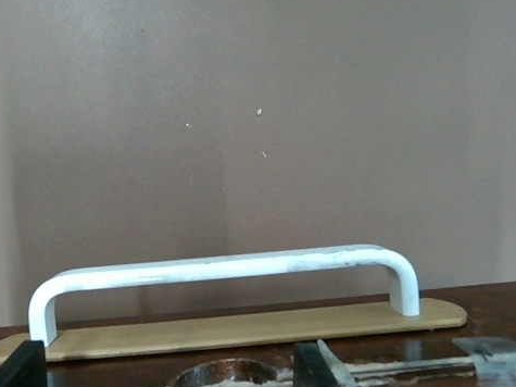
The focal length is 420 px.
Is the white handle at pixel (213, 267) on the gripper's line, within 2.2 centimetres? no
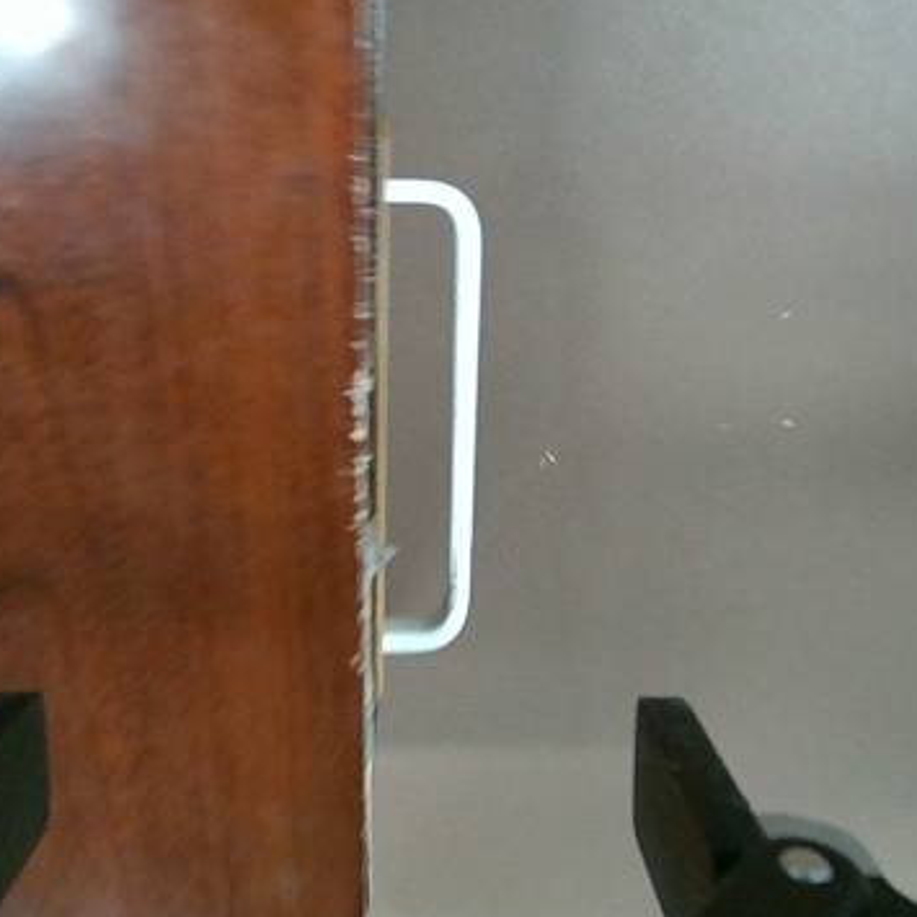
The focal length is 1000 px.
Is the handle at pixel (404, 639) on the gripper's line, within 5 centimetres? no
